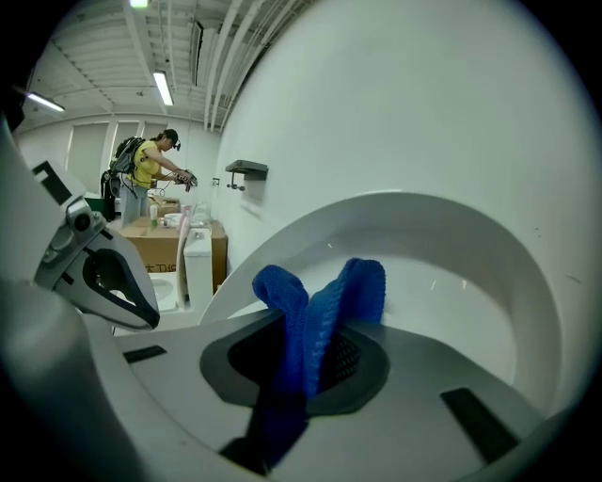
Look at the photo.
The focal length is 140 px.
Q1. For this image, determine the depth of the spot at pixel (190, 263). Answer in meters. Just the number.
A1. 0.534

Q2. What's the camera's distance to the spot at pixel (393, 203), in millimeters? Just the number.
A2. 83

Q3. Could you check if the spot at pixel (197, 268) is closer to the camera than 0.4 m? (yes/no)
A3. No.

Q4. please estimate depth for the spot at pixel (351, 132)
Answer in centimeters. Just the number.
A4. 19.8

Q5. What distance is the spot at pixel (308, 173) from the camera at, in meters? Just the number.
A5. 0.282

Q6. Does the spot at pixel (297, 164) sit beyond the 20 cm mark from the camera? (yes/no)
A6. Yes.

